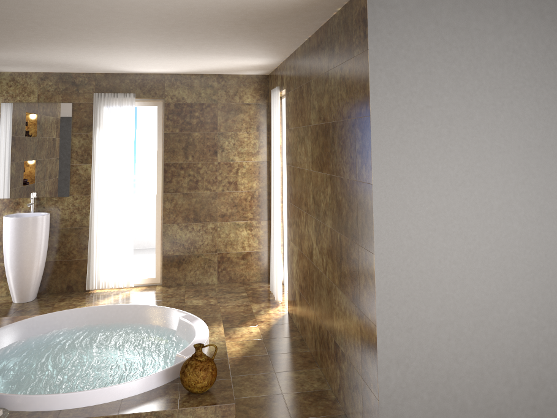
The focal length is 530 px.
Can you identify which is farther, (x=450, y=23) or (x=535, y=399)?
(x=535, y=399)

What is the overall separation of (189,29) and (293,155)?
1678mm

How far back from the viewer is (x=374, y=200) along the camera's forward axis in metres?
2.82

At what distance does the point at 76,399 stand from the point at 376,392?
69.2 inches

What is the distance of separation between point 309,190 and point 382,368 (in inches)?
68.1

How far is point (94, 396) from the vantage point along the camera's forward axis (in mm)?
3476

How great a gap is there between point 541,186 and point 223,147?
412 cm

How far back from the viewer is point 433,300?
9.61 ft

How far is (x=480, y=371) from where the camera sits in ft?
9.88

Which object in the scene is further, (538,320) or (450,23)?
(538,320)

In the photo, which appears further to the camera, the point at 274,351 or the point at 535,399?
the point at 274,351

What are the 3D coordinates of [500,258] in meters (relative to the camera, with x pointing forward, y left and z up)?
(2.97, -1.19, -0.26)

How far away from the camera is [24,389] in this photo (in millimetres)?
3787

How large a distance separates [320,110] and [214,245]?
3.14 metres

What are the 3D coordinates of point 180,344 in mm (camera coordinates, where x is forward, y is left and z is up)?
(4551, 773, -1033)

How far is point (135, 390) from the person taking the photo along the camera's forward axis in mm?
3593

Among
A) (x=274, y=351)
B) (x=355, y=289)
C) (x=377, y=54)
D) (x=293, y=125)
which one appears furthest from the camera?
(x=293, y=125)

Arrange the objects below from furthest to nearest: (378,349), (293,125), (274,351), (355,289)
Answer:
1. (293,125)
2. (274,351)
3. (355,289)
4. (378,349)

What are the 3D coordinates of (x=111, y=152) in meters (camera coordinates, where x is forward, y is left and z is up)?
(6.22, 1.95, 0.66)

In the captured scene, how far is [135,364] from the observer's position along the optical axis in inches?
164

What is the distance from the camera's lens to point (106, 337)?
15.5ft

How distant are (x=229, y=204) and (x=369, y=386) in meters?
3.75

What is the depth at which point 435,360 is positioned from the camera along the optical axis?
9.73 ft
